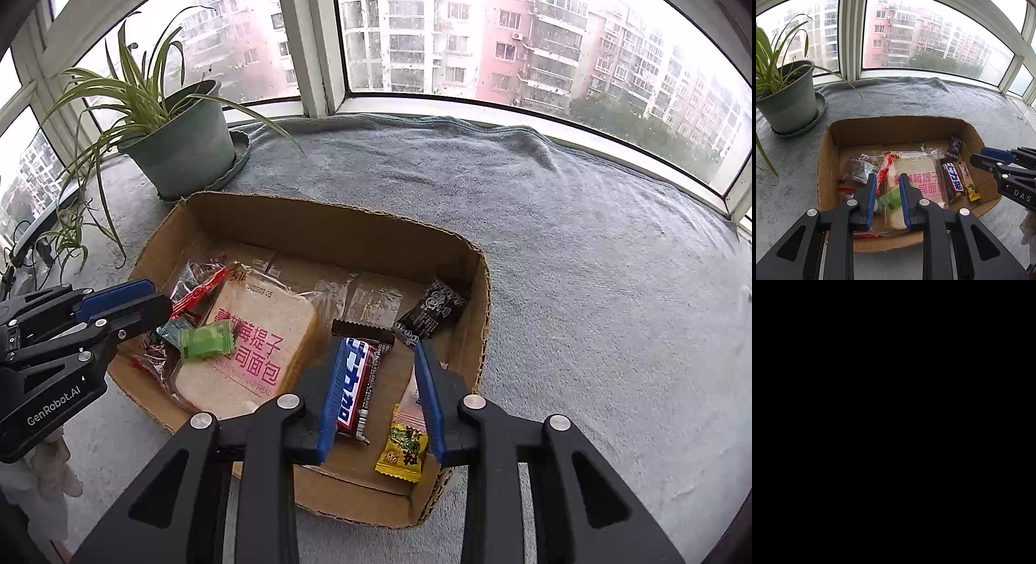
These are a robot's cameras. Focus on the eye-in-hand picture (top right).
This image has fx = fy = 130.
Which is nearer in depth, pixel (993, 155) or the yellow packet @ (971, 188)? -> pixel (993, 155)
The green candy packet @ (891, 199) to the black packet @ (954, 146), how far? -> about 172 millimeters
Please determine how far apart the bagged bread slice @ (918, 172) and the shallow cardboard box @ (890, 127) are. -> about 85 millimeters
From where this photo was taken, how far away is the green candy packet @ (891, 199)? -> about 149 millimeters
